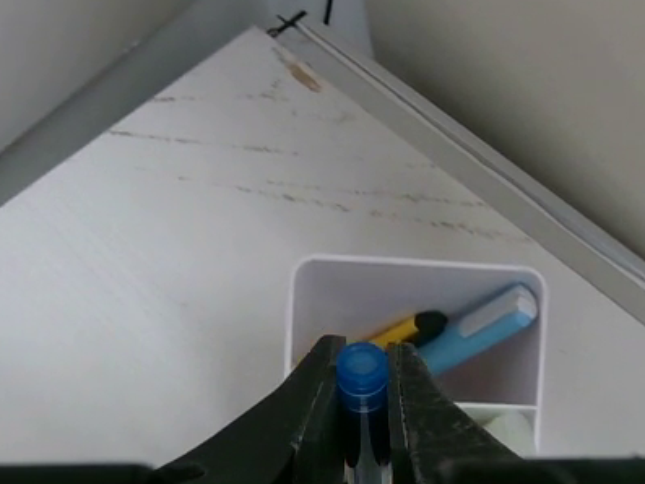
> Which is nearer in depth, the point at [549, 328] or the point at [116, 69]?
the point at [549, 328]
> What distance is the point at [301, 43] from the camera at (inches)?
19.0 inches
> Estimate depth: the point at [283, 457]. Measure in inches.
3.2 inches
